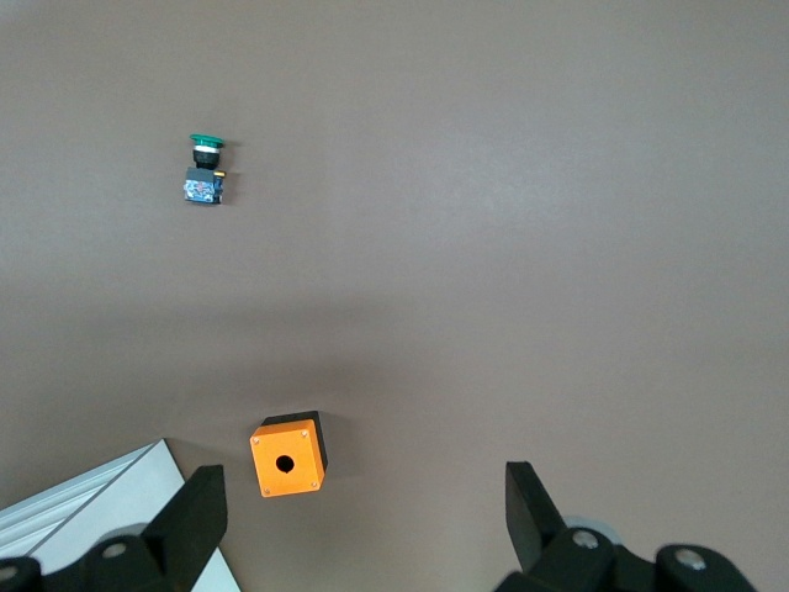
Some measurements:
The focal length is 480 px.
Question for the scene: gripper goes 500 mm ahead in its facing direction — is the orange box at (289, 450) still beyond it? No
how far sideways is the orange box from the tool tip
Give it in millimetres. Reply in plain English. Lining my fingers up with the orange box takes a sideways move of 114 mm left.
